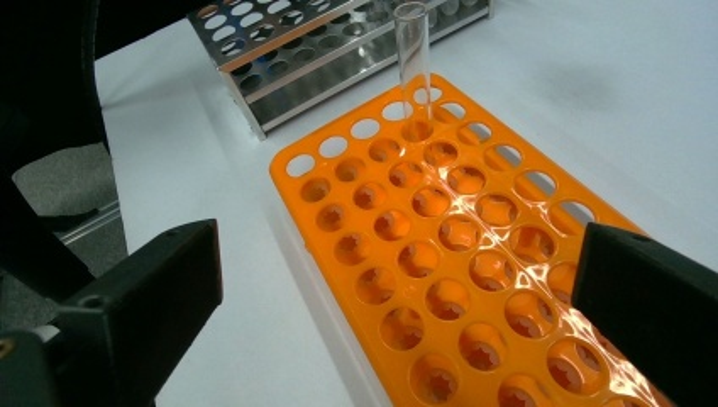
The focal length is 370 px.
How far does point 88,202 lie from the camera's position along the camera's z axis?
132.4 centimetres

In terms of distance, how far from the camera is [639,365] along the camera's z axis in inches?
2.90

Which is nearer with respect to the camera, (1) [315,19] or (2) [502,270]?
(2) [502,270]

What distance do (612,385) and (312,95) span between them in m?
0.269

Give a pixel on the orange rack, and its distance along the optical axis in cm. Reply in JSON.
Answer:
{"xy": [474, 255], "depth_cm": 16.3}

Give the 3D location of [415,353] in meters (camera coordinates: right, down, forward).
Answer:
(0.022, 0.059, 0.145)

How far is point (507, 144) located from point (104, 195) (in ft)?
4.952

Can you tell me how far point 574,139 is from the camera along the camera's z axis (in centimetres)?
24.5

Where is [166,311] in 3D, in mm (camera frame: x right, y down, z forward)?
(-37, 21, 71)

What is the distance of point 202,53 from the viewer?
0.413 m

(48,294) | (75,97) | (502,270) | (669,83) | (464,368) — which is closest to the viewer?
(464,368)

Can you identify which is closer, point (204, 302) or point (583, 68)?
point (204, 302)

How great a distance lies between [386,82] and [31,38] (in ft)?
3.643

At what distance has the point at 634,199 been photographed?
212mm

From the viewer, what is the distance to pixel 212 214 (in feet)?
0.904

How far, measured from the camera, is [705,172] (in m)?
0.212

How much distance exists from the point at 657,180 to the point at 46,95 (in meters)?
1.435

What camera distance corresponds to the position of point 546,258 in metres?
0.157
